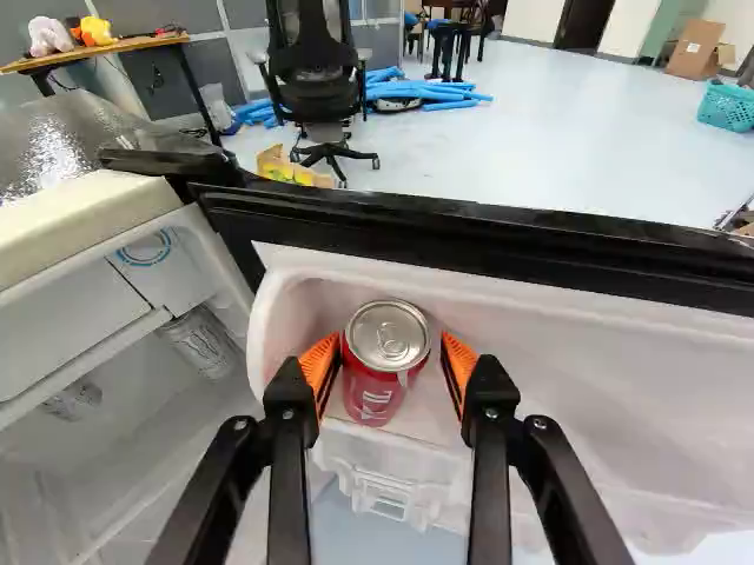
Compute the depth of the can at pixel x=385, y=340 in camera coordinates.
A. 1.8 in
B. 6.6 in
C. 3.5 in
B
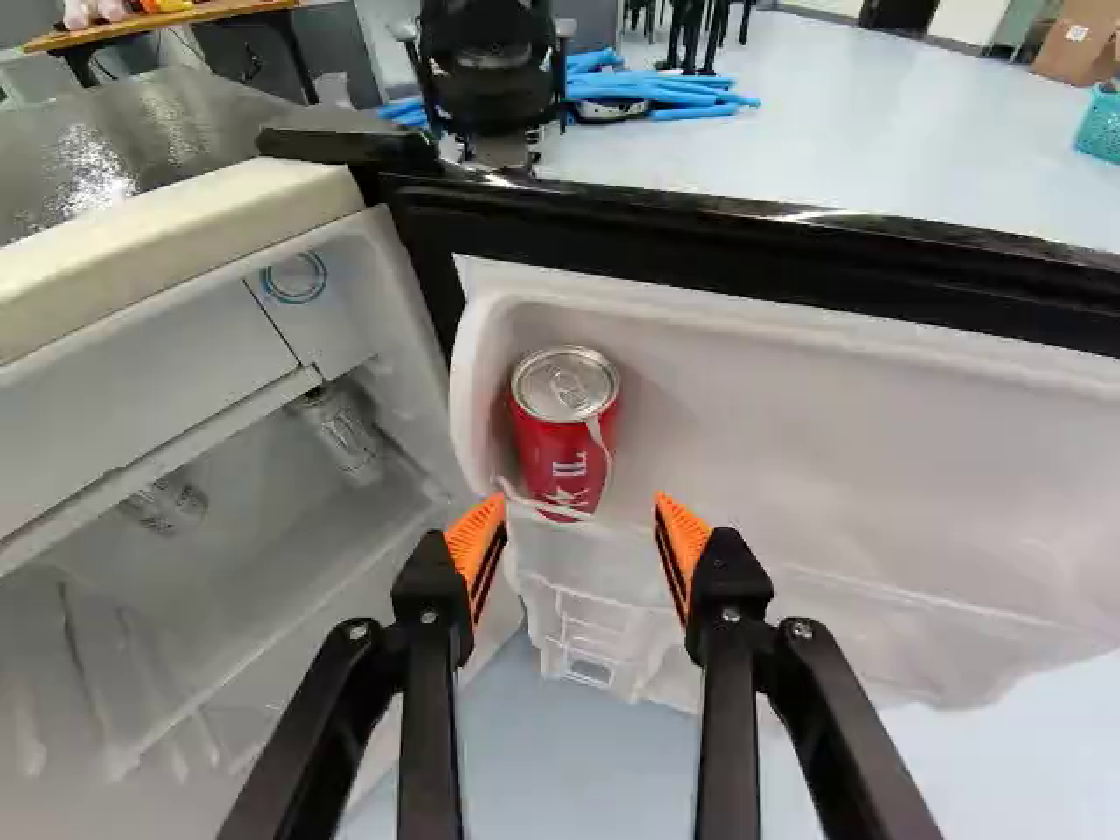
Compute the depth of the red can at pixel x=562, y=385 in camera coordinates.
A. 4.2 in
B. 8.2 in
B
